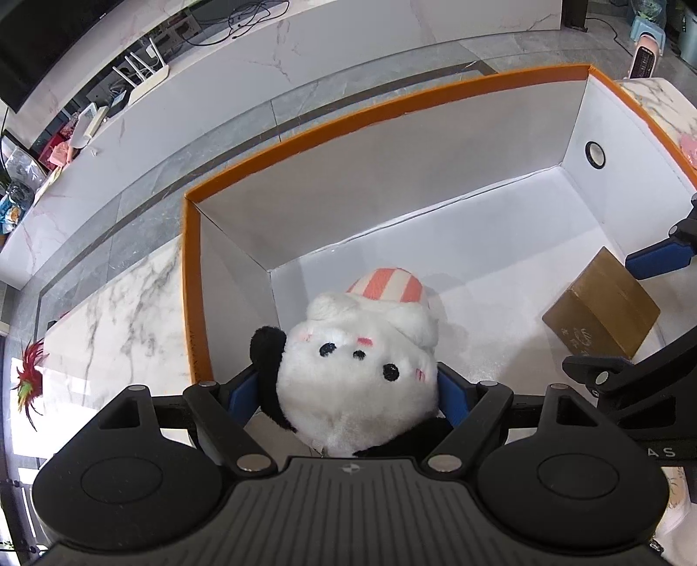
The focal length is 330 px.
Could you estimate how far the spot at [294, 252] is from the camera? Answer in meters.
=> Roughly 0.260m.
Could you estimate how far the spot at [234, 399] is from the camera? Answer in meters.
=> Roughly 0.101m.
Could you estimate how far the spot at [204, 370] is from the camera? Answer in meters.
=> Roughly 0.139m.
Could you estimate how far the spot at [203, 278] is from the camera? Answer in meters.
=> Roughly 0.167m.
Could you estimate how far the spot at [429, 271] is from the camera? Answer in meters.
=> Roughly 0.240m.
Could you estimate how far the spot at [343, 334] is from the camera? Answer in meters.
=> Roughly 0.121m.
